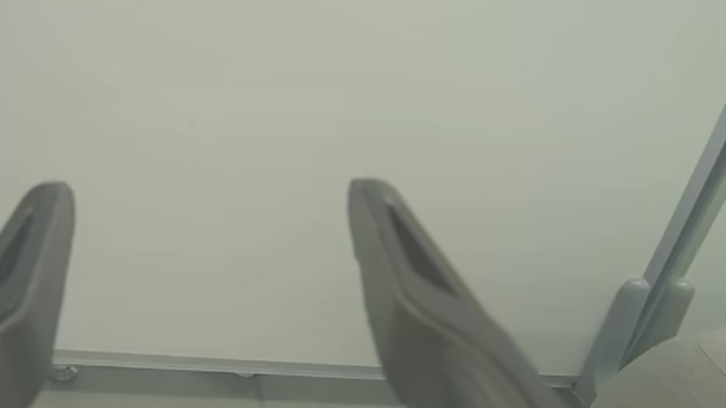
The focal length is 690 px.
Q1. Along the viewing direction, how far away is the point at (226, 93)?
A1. around 67.3 cm

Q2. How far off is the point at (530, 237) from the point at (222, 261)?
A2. around 37.8 cm

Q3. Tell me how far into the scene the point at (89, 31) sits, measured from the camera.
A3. around 59.8 cm

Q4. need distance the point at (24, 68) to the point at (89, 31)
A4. around 7.1 cm

